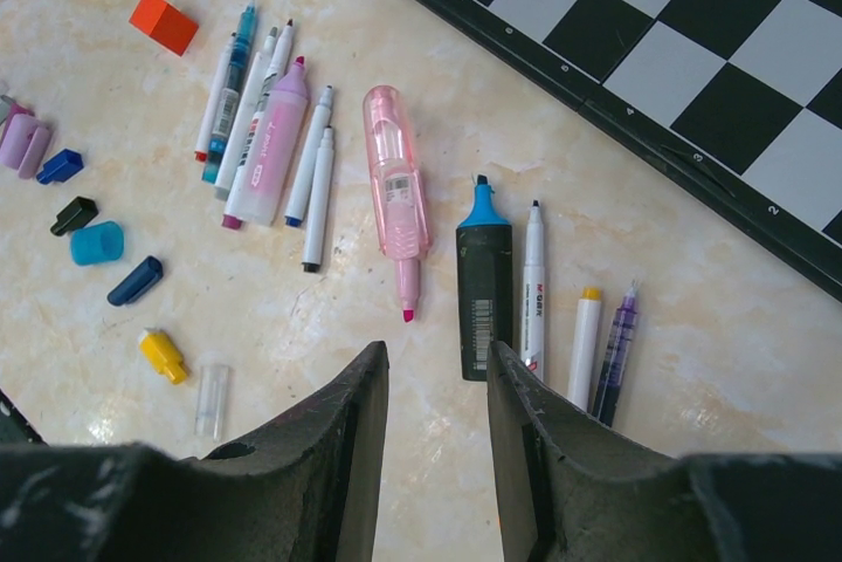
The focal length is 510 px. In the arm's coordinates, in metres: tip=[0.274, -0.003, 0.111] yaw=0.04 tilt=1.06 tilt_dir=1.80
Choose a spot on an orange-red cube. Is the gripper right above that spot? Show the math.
Orange-red cube: pixel (164, 24)
Spot straight below the gripper: (507, 360)
Offset right in the picture ≈ -0.217 m
Offset up in the picture ≈ 0.215 m
Picture right, in the arm's axes = (cos(yaw), sin(yaw)) = (cos(0.04), sin(0.04)) = (0.999, 0.040)
Picture up, in the arm's axes = (-sin(yaw), cos(yaw)) = (-0.040, 0.999)
Move = offset right × picture right + offset up × picture up = -0.217 × (0.999, 0.040) + 0.215 × (-0.040, 0.999) = (-0.225, 0.206) m
Goal = tip + move = (0.274, -0.003) + (-0.225, 0.206) = (0.049, 0.203) m
Distance to move = √((-0.225)² + 0.206²) = 0.305 m
Lined up (within 0.02 m)? 0.305 ≥ 0.02, so no
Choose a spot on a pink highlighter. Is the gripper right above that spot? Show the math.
Pink highlighter: pixel (394, 172)
Spot straight below the gripper: (507, 360)
Offset right in the picture ≈ -0.053 m
Offset up in the picture ≈ 0.094 m
Picture right, in the arm's axes = (cos(yaw), sin(yaw)) = (cos(0.04), sin(0.04)) = (0.999, 0.040)
Picture up, in the arm's axes = (-sin(yaw), cos(yaw)) = (-0.040, 0.999)
Move = offset right × picture right + offset up × picture up = -0.053 × (0.999, 0.040) + 0.094 × (-0.040, 0.999) = (-0.057, 0.092) m
Goal = tip + move = (0.274, -0.003) + (-0.057, 0.092) = (0.217, 0.089) m
Distance to move = √((-0.057)² + 0.092²) = 0.108 m
Lined up (within 0.02 m)? 0.108 ≥ 0.02, so no
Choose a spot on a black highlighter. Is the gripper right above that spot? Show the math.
Black highlighter: pixel (483, 234)
Spot straight below the gripper: (507, 360)
Offset right in the picture ≈ -0.008 m
Offset up in the picture ≈ 0.059 m
Picture right, in the arm's axes = (cos(yaw), sin(yaw)) = (cos(0.04), sin(0.04)) = (0.999, 0.040)
Picture up, in the arm's axes = (-sin(yaw), cos(yaw)) = (-0.040, 0.999)
Move = offset right × picture right + offset up × picture up = -0.008 × (0.999, 0.040) + 0.059 × (-0.040, 0.999) = (-0.010, 0.059) m
Goal = tip + move = (0.274, -0.003) + (-0.010, 0.059) = (0.264, 0.056) m
Distance to move = √((-0.010)² + 0.059²) = 0.060 m
Lined up (within 0.02 m)? 0.060 ≥ 0.02, so no
